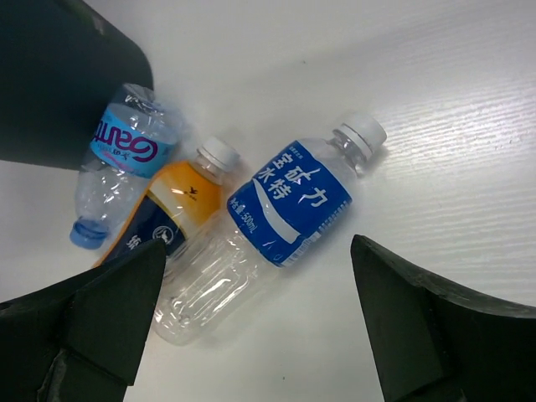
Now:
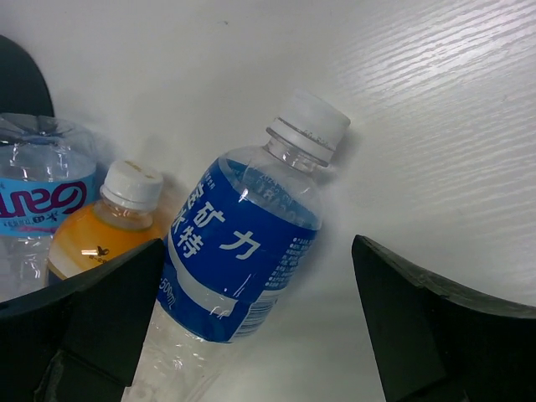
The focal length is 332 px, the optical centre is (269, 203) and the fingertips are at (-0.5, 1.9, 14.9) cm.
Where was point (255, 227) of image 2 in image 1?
[328, 187]
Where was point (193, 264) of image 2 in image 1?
[279, 203]
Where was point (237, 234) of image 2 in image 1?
[316, 190]
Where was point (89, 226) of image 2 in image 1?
[186, 171]
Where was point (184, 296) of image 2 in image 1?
[266, 225]
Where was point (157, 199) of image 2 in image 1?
[232, 166]
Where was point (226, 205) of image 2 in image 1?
[312, 170]
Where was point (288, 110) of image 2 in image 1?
[352, 122]
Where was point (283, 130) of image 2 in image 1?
[347, 132]
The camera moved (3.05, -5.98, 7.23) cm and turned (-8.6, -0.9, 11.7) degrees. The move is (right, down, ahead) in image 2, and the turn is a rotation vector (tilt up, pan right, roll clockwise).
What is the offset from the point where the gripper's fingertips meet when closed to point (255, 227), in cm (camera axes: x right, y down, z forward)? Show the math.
Match in image 1: (328, 187)
Lens distortion: small
With the camera's turn undone = (328, 187) rotated by (8.6, 0.9, -11.7) degrees = (325, 124)
Parallax in y = 124 - 227 = -103 px
Pixels from centre = 124 - 203 = -79 px
Depth = (focal length * move down - pixels from centre * move ahead) / parallax = (332 * (-5.98) - (-79) * 7.23) / (-103) = (-1985.36 - (-571.17)) / (-103) = -1414.19 / (-103) = 13.7 cm
Right of the camera = (x - centre x) * depth / focal length = (255 - 269) * 13.7 / 332 = -0.6 cm
Down from the camera = (y - centre y) * depth / focal length = (227 - 203) * 13.7 / 332 = 1.0 cm
From the fingertips = (right, down, depth) - fingertips = (-0.6, 1.0, 13.7) - (-0.5, 1.9, 14.9) = (-0.1, -0.9, -1.2) cm
Between the fingers? maybe
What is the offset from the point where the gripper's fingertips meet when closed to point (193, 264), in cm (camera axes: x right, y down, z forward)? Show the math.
Match in image 1: (279, 203)
Lens distortion: small
With the camera's turn undone = (279, 203) rotated by (8.6, 0.9, -11.7) degrees = (279, 151)
Parallax in y = 151 - 264 = -113 px
Pixels from centre = 151 - 203 = -52 px
Depth = (focal length * move down - pixels from centre * move ahead) / parallax = (332 * (-5.98) - (-52) * 7.23) / (-113) = (-1985.36 - (-375.96)) / (-113) = -1609.4 / (-113) = 14.2 cm
Right of the camera = (x - centre x) * depth / focal length = (193 - 269) * 14.2 / 332 = -3.3 cm
Down from the camera = (y - centre y) * depth / focal length = (264 - 203) * 14.2 / 332 = 2.6 cm
From the fingertips = (right, down, depth) - fingertips = (-3.3, 2.6, 14.2) - (-0.5, 1.9, 14.9) = (-2.8, 0.7, -0.7) cm
Between the fingers? maybe
